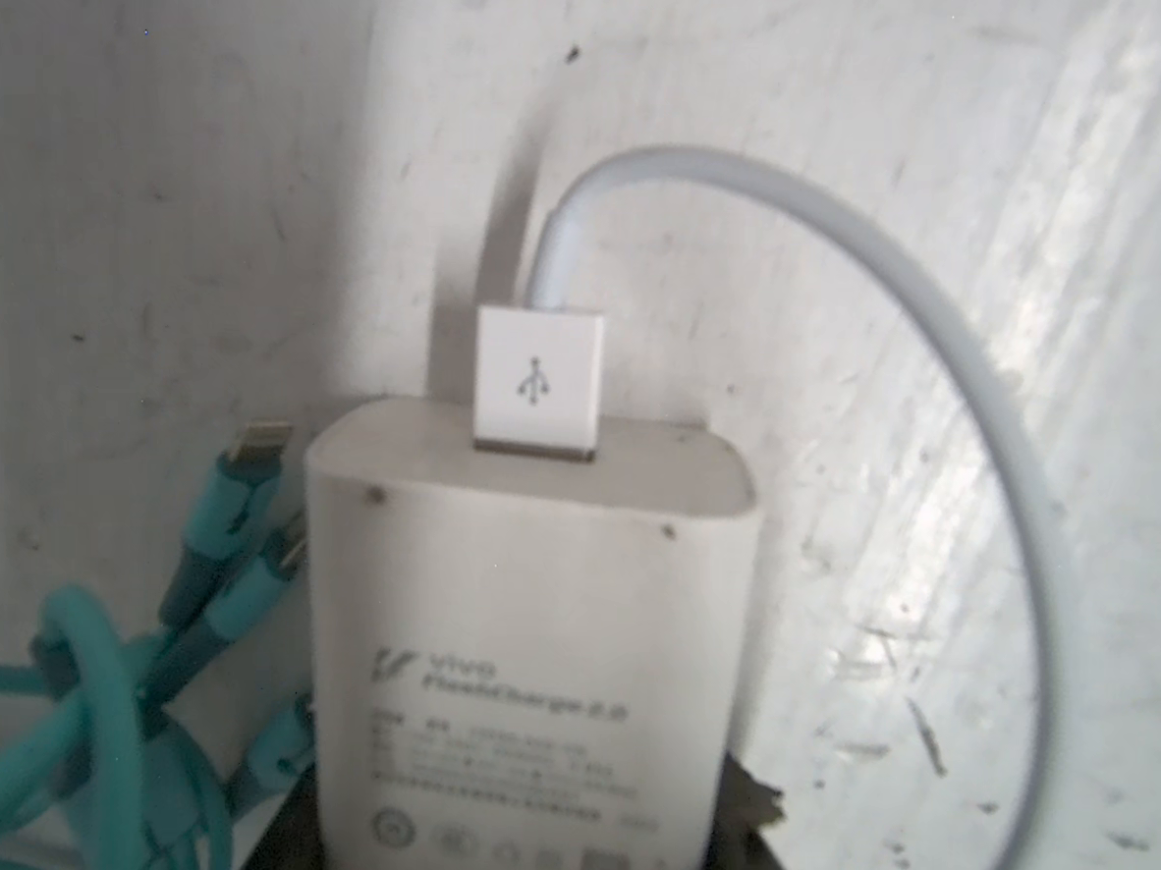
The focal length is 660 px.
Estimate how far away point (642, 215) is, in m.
0.071
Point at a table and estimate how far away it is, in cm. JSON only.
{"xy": [1094, 139], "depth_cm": 6.3}
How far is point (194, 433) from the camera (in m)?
0.087
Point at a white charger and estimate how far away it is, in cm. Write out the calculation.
Pixel: (534, 651)
Opposite edges: (316, 683), (729, 724)
Apparent span = √((729 - 316)² + (724 - 683)²) = 415 px
Physical span ≈ 4.4 cm
Depth = focal length · physical span / apparent span = 660 · 4.4 / 415 = 7.0 cm
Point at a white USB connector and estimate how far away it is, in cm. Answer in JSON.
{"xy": [541, 381], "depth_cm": 6.9}
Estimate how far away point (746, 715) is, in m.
0.085
